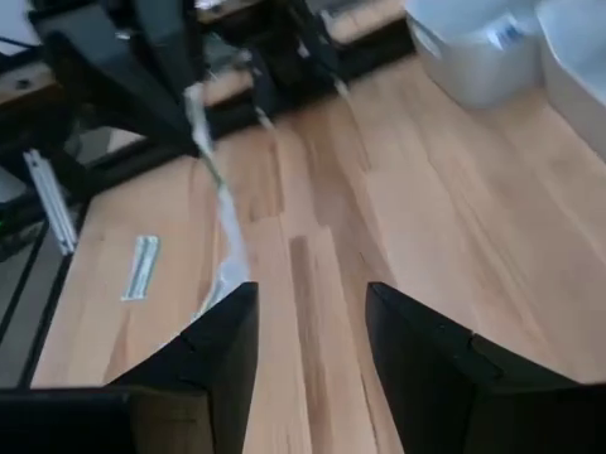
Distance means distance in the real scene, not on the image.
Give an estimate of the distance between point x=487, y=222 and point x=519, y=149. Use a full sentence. From point x=487, y=222 to point x=519, y=149 it is 8.3 cm.
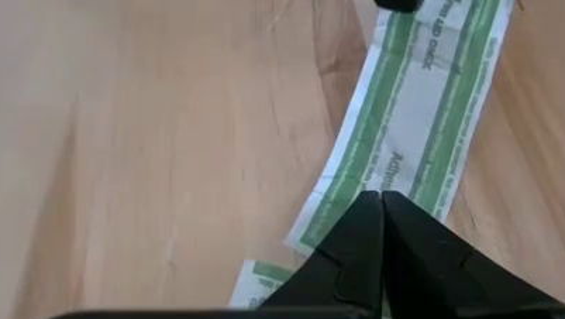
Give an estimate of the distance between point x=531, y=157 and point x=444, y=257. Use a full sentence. From point x=531, y=157 to point x=444, y=257 it is 4.1 cm.
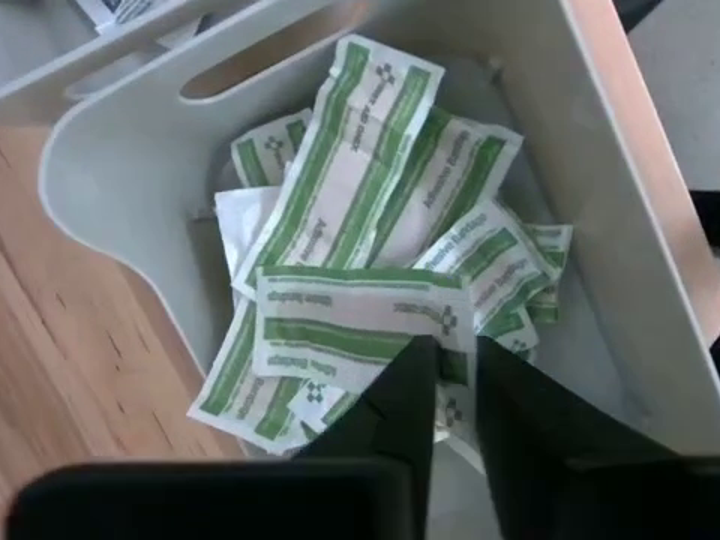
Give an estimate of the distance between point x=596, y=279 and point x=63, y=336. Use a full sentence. From point x=596, y=279 to point x=63, y=336 it is 22.8 cm.
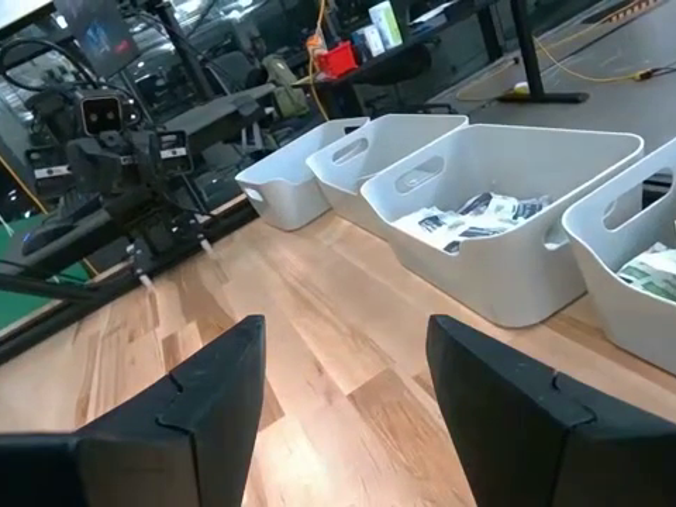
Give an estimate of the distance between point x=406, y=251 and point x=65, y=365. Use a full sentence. From point x=406, y=251 to point x=65, y=365 it is 45.7 cm.
